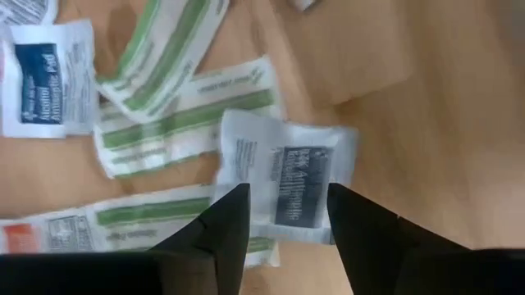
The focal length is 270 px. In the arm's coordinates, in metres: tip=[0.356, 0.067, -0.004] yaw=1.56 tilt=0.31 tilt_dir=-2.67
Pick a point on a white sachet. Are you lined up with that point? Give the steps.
White sachet: pixel (286, 180)
Spot straight below the gripper: (293, 189)
Error right in the picture ≈ -0.003 m
Error up in the picture ≈ 0.003 m
Picture right, in the arm's axes = (cos(yaw), sin(yaw)) = (cos(1.56), sin(1.56)) = (0.011, 1.000)
Picture up, in the arm's axes = (-sin(yaw), cos(yaw)) = (-1.000, 0.011)
Move = error right × picture right + error up × picture up = -0.003 × (0.011, 1.000) + 0.003 × (-1.000, 0.011) = (-0.003, -0.003) m
New position = tip + move = (0.356, 0.067) + (-0.003, -0.003) = (0.353, 0.064) m
Length of the move = √((-0.003)² + (-0.003)²) = 0.004 m
Lined up (within 0.02 m)? 0.004 < 0.02, so yes
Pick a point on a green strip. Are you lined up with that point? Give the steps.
Green strip: pixel (184, 115)
Spot straight below the gripper: (293, 189)
Error right in the picture ≈ -0.047 m
Error up in the picture ≈ 0.030 m
Picture right, in the arm's axes = (cos(yaw), sin(yaw)) = (cos(1.56), sin(1.56)) = (0.011, 1.000)
Picture up, in the arm's axes = (-sin(yaw), cos(yaw)) = (-1.000, 0.011)
Move = error right × picture right + error up × picture up = -0.047 × (0.011, 1.000) + 0.030 × (-1.000, 0.011) = (-0.031, -0.047) m
New position = tip + move = (0.356, 0.067) + (-0.031, -0.047) = (0.325, 0.020) m
Length of the move = √((-0.031)² + (-0.047)²) = 0.056 m
Lined up (within 0.02 m)? 0.056 ≥ 0.02, so no
